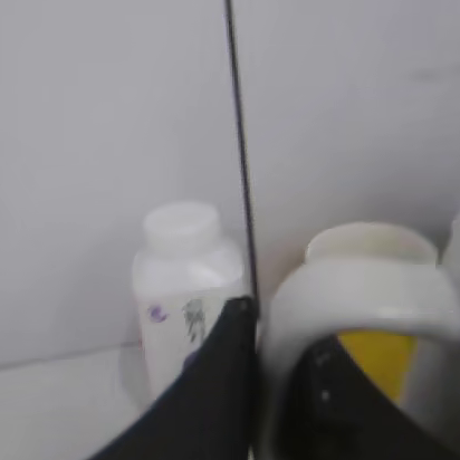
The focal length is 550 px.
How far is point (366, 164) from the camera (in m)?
0.379
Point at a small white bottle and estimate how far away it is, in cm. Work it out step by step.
Location: (188, 271)
Opposite edges: (138, 305), (246, 286)
Span in pixels = √((246 - 138)² + (305 - 286)²) = 110 px
Physical span ≈ 5.5 cm
Depth = focal length · physical span / span in pixels = 550 · 5.5 / 110 = 27.5 cm
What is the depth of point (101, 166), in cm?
32.8
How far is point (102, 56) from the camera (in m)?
0.305
